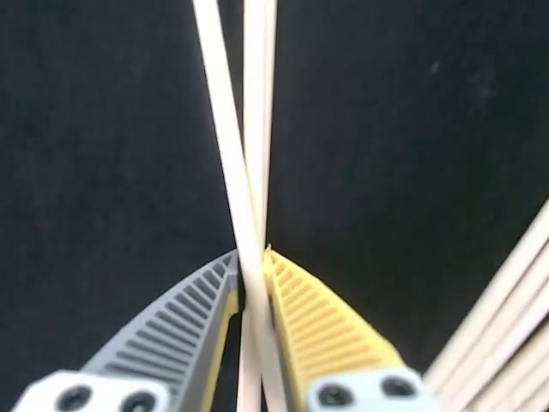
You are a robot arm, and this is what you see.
In terms of distance from the camera, by what margin does point (547, 166) exceed point (293, 364), in mm?
about 41 millimetres
In terms of distance from the camera, by what margin does point (545, 48) exceed point (314, 358), in mm?
about 26 millimetres
In terms of distance from the camera, by what margin does point (89, 178) exceed point (165, 321), in mm?
about 41 millimetres
Along the viewing direction, how far away is point (141, 330), in mm?
about 91 millimetres
